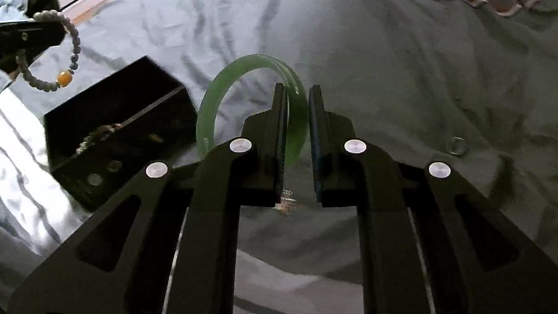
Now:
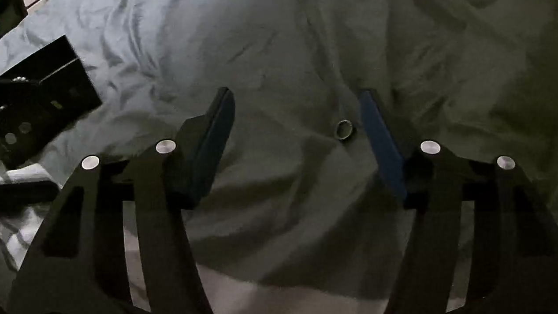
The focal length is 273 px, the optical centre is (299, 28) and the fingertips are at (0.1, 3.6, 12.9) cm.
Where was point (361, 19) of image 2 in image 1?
[449, 43]
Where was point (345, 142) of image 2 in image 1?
[461, 157]
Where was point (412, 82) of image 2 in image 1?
[498, 102]
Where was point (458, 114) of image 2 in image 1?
[534, 128]
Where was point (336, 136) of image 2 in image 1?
[451, 151]
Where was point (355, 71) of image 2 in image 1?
[454, 93]
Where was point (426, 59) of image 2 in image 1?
[503, 80]
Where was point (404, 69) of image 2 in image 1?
[490, 89]
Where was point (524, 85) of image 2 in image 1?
out of view
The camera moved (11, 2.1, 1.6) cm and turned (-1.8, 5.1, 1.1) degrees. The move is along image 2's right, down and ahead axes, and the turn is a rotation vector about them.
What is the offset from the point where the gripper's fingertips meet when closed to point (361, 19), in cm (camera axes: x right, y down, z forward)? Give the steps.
Same point in image 1: (449, 43)
Lens distortion: too large to triangulate
Estimated depth ≈ 37.6 cm
Right of the camera ≈ 8.8 cm
Down from the camera ≈ -1.3 cm
From the fingertips = (right, down, depth) - fingertips = (8.8, -1.3, 37.6) - (0.1, 3.6, 12.9) = (8.7, -4.9, 24.7) cm
Between the fingers? no
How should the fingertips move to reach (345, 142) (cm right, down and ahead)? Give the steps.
Same point in image 1: (461, 157)
Lens distortion: too large to triangulate
Estimated depth ≈ 24.0 cm
Right of the camera ≈ 4.4 cm
Down from the camera ≈ 10.8 cm
From the fingertips = (right, down, depth) - fingertips = (4.4, 10.8, 24.0) - (0.1, 3.6, 12.9) = (4.3, 7.2, 11.1) cm
Between the fingers? no
